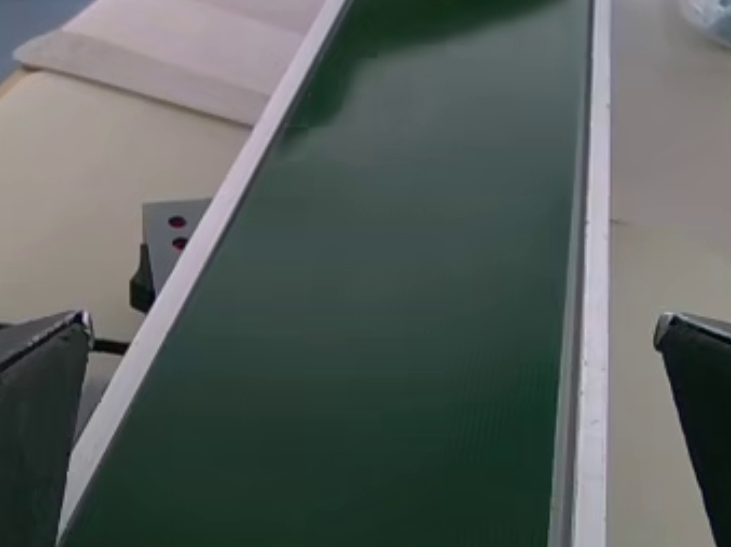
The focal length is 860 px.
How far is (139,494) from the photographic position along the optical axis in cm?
13.9

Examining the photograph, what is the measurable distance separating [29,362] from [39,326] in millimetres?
11

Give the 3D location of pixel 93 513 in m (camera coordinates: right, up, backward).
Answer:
(-0.045, -0.040, -0.136)

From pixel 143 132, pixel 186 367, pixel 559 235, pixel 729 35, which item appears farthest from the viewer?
pixel 729 35

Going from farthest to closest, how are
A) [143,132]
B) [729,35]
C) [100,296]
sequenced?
[729,35] → [143,132] → [100,296]

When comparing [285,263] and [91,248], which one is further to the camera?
[91,248]

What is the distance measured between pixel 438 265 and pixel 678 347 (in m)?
0.087

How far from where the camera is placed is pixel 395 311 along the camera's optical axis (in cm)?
17.4

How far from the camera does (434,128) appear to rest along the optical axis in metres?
0.230

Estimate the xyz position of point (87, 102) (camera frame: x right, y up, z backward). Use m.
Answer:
(-0.117, 0.072, -0.354)

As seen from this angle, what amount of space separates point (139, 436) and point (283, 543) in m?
0.034

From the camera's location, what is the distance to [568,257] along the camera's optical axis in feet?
0.654

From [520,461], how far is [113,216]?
19.9 cm

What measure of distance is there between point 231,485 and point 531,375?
0.063 m

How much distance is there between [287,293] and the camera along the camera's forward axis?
0.176 meters

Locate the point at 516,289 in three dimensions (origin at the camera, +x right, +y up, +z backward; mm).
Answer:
(32, -4, -186)

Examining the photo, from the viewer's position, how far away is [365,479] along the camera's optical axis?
14.3 centimetres

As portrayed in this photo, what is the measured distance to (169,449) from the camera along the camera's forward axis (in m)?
0.146

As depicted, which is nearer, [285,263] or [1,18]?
[285,263]

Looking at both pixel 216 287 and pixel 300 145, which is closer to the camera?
pixel 216 287

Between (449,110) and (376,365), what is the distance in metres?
0.100

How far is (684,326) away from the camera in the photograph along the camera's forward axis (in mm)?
102

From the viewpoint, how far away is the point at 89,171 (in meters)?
0.322
